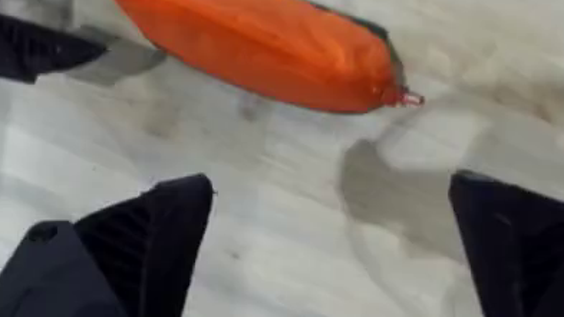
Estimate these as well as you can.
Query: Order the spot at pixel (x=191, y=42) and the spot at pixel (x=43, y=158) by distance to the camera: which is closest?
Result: I'd say the spot at pixel (x=191, y=42).
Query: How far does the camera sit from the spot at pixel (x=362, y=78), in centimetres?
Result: Maybe 37.4 centimetres.
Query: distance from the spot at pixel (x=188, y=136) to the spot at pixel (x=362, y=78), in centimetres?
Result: Around 19.0 centimetres.
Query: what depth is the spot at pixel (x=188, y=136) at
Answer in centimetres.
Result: It's 49.3 centimetres away.
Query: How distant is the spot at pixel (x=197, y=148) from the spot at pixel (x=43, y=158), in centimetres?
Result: Estimated: 15.8 centimetres.
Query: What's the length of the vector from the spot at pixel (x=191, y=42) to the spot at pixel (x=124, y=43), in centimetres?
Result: 12.3 centimetres or so.
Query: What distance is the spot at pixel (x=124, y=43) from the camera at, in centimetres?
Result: Estimated at 50.2 centimetres.
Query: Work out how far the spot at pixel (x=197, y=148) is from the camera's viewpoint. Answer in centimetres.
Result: About 49.2 centimetres.
